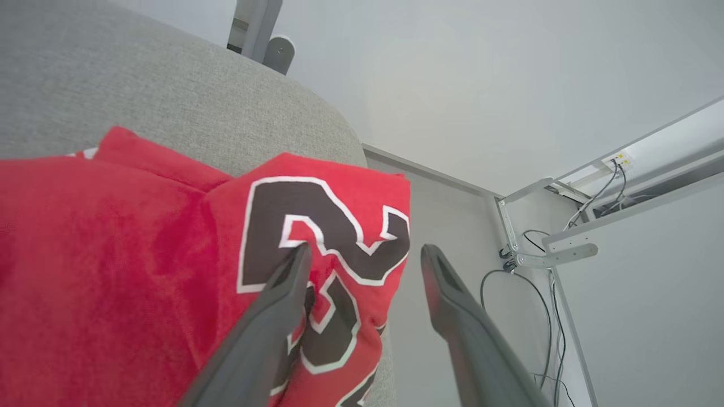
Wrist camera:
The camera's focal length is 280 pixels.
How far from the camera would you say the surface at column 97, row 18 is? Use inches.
8 inches.
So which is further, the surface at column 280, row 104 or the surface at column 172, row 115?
The surface at column 280, row 104.
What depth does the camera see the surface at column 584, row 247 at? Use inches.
32 inches.
